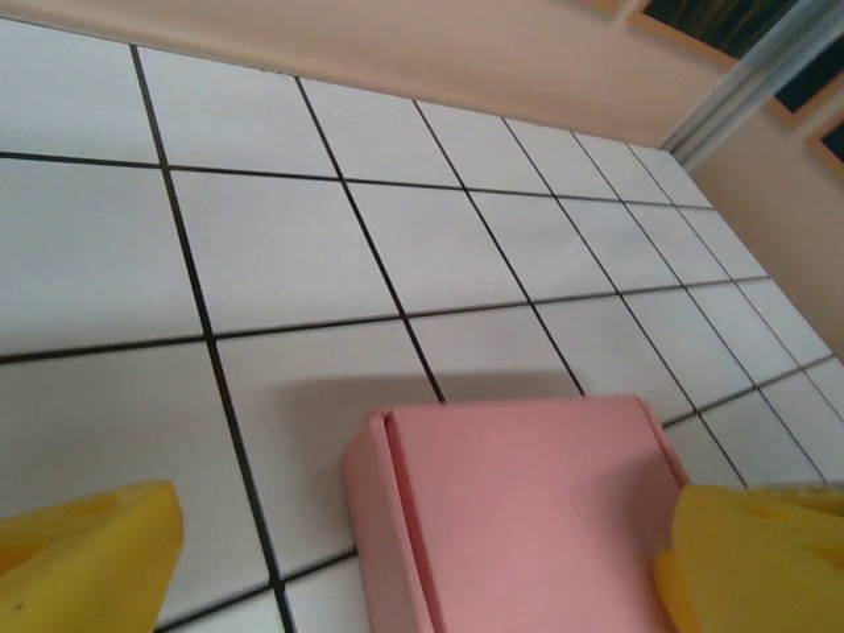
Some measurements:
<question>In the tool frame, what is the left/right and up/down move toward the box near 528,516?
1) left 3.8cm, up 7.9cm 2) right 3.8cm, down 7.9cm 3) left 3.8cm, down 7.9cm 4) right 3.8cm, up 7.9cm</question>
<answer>2) right 3.8cm, down 7.9cm</answer>
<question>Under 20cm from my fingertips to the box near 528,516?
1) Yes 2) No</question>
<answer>1) Yes</answer>
